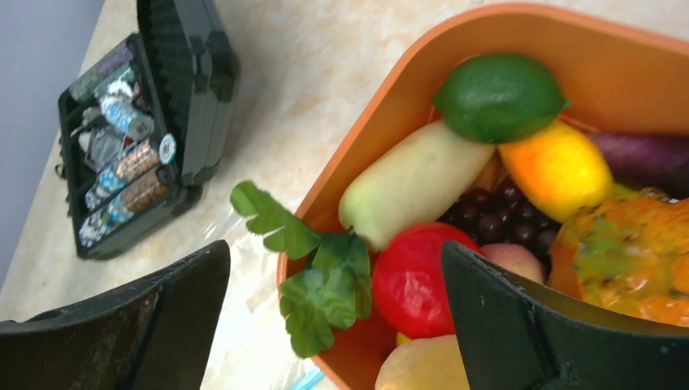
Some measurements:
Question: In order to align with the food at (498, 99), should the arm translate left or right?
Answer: right

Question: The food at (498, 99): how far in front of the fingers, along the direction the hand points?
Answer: about 126 mm

